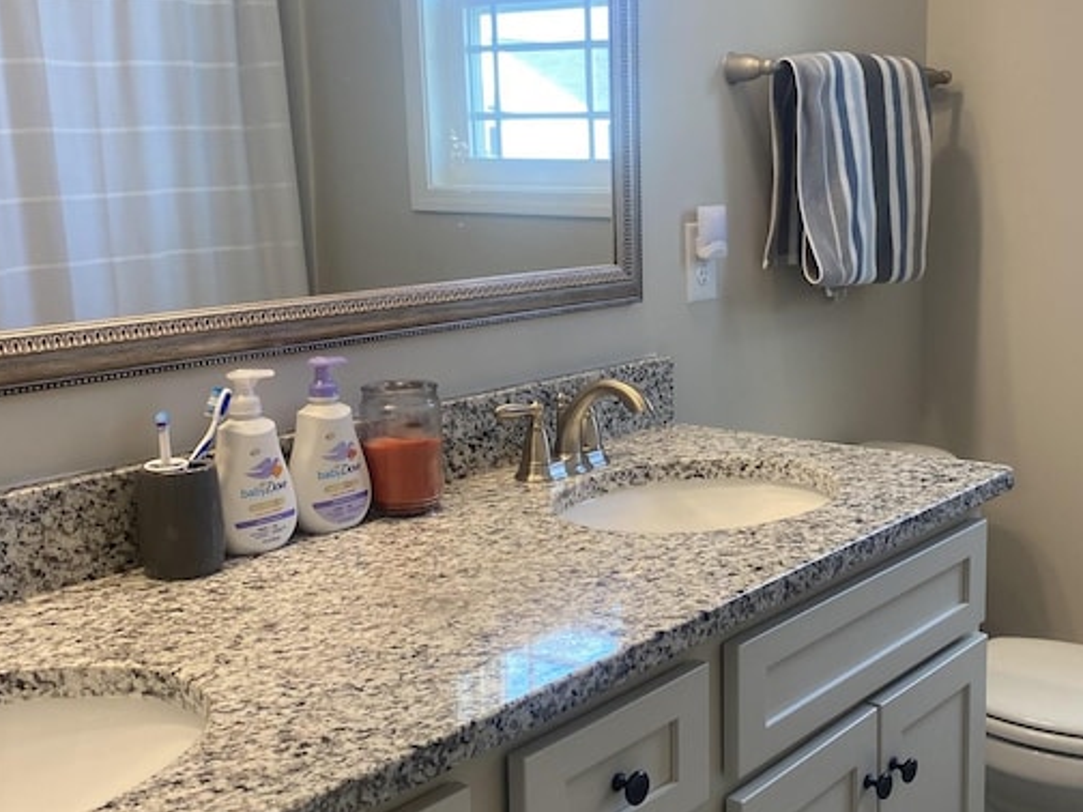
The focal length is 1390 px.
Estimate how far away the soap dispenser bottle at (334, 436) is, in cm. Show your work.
Edge pixels: (312, 358), (341, 532)
Physical size ≈ 18.8 cm
Size in the image = √((341 − 312)² + (532 − 358)²) = 176 px
Distance from the camera = focal length × physical size ÷ size in the image = 1390 × 18.8 ÷ 176 = 148.5 cm
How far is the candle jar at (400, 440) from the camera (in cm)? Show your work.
Edge pixels: (400, 380), (404, 517)
Physical size ≈ 15.5 cm
Size in the image = √((404 − 400)² + (517 − 380)²) = 137 px
Distance from the camera = focal length × physical size ÷ size in the image = 1390 × 15.5 ÷ 137 = 157.3 cm
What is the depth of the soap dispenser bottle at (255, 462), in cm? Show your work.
Edge pixels: (242, 368), (264, 554)
Physical size ≈ 18.9 cm
Size in the image = √((264 − 242)² + (554 − 368)²) = 187 px
Distance from the camera = focal length × physical size ÷ size in the image = 1390 × 18.9 ÷ 187 = 140.5 cm
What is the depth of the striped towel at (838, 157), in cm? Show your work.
Edge pixels: (841, 51), (841, 291)
Physical size ≈ 38.9 cm
Size in the image = 291 − 51 = 240 px
Distance from the camera = focal length × physical size ÷ size in the image = 1390 × 38.9 ÷ 240 = 225.3 cm
